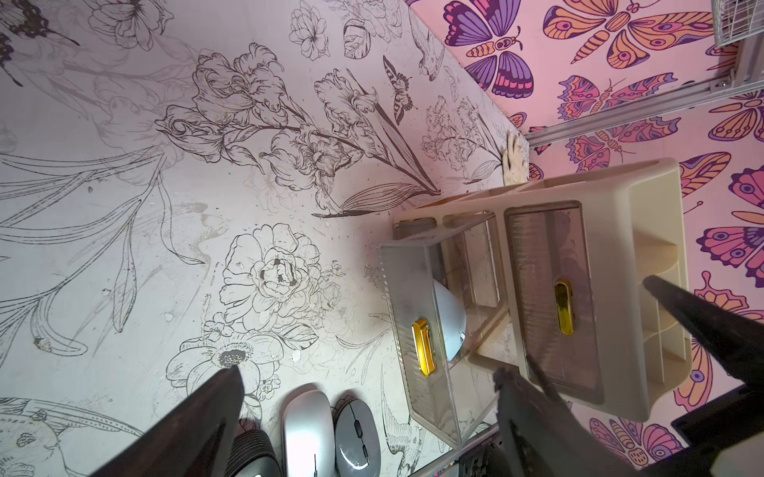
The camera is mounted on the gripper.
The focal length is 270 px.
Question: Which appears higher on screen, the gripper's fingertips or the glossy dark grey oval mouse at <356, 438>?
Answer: the gripper's fingertips

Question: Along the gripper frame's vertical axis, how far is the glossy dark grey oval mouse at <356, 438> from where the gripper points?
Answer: down by 9.8 in

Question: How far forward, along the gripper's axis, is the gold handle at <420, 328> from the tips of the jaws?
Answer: 4.5 in

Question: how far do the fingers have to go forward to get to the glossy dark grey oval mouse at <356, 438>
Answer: 4.5 in

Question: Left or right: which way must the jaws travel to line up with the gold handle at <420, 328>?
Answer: right

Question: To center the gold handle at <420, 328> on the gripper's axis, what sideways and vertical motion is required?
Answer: right by 1.8 in and down by 3.6 in

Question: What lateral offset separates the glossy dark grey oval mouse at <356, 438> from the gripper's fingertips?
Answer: left by 0.6 in

